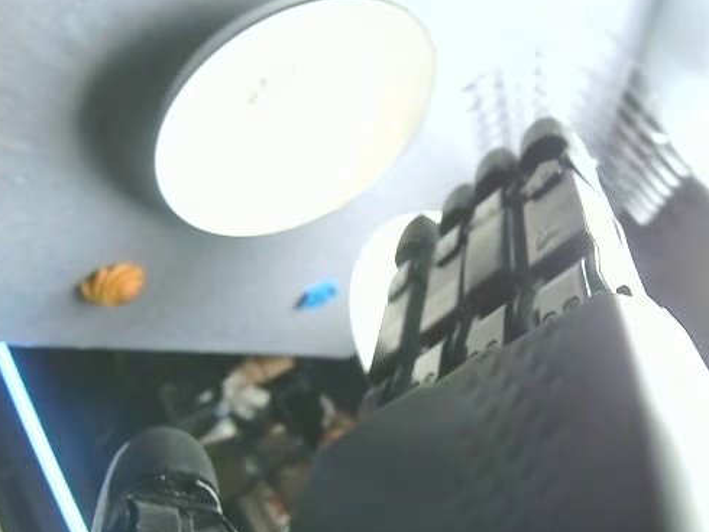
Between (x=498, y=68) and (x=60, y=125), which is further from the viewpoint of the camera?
(x=498, y=68)

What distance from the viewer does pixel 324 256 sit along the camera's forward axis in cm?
54.0

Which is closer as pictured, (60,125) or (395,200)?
(60,125)

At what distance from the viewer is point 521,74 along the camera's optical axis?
446 millimetres

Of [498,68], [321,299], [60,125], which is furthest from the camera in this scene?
[321,299]

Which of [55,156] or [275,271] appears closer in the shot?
[55,156]

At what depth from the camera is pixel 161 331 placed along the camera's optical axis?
1.572 ft

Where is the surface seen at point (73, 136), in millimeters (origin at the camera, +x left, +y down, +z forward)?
(136, -62, 257)

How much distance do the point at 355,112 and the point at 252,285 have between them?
0.767 ft

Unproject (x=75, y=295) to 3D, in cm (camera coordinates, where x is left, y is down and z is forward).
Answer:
(19.4, 2.2, 36.2)

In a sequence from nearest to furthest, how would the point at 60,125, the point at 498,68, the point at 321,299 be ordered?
the point at 60,125, the point at 498,68, the point at 321,299

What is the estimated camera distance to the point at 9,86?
0.22m

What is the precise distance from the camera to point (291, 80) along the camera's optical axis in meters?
0.30

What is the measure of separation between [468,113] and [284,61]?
0.22 metres

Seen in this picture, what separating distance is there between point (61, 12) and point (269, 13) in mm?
80

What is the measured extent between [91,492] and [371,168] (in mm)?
494

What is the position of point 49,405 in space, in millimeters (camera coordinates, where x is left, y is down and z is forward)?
(361, 168, 604)

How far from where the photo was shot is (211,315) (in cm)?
51.2

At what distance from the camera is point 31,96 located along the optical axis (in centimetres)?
23.0

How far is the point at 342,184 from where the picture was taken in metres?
0.37

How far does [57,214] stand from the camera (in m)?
0.29

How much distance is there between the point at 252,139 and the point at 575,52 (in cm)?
35.7

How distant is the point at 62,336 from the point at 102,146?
0.19m
